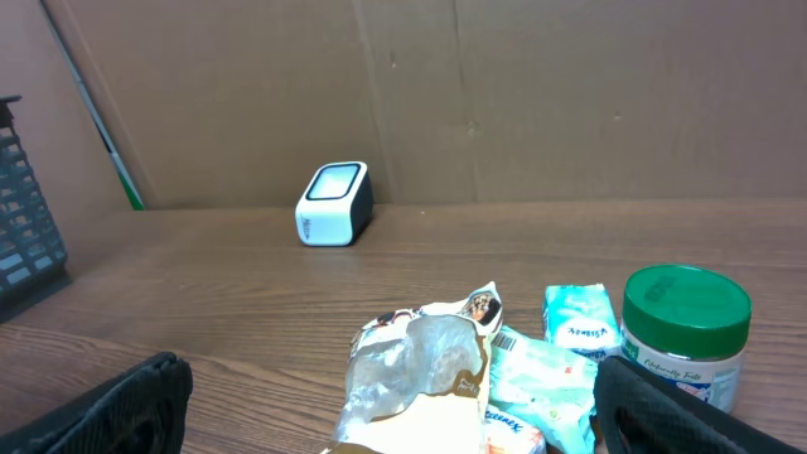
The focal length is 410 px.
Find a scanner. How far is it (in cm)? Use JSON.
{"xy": [333, 201], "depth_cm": 58.1}
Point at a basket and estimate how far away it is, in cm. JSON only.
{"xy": [25, 216], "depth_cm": 57.4}
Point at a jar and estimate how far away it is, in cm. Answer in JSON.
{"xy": [684, 334], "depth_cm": 23.1}
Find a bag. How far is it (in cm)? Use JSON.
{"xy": [423, 371], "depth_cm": 28.9}
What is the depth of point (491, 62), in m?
0.551
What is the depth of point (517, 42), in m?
0.528
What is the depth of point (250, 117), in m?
0.742
